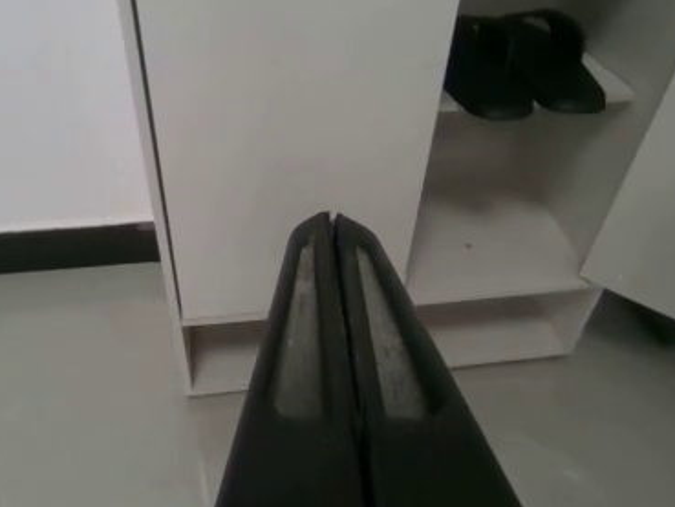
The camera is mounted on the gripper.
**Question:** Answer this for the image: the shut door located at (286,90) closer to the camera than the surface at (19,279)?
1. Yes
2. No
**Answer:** 1

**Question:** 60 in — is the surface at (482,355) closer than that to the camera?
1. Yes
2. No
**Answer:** 1

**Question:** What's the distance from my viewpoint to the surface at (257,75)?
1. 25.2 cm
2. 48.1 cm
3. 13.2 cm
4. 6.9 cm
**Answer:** 2

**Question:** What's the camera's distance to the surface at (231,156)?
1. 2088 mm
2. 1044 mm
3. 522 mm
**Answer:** 3

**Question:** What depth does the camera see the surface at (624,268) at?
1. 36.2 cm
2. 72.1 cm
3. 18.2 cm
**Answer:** 2

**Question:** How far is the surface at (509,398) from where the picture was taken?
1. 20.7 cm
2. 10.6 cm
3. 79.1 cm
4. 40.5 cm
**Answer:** 3

